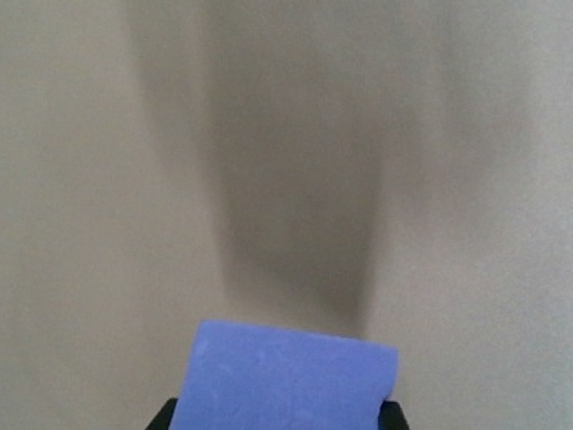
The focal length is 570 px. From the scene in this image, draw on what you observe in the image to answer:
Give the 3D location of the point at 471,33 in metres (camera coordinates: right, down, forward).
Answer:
(0.061, -0.059, 0.185)

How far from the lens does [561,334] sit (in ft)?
0.642

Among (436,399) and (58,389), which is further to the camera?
(58,389)

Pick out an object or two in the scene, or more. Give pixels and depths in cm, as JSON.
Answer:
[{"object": "purple block", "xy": [282, 420], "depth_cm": 13.7}]

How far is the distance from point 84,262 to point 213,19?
0.132 m

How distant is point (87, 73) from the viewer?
9.89 inches

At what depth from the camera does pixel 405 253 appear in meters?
0.212

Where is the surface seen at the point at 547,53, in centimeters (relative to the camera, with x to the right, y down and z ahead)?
(8.2, -5.1, 17.7)

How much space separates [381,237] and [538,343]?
0.224ft

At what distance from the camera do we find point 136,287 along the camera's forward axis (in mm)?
270

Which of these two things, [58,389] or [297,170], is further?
[58,389]

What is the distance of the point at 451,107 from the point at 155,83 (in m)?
0.120

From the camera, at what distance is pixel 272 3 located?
0.690 ft

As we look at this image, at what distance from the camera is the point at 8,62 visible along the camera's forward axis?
268 millimetres

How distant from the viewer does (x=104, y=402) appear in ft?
0.981

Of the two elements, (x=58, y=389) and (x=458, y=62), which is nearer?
(x=458, y=62)

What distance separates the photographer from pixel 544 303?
19.6 centimetres

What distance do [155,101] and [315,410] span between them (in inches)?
5.95
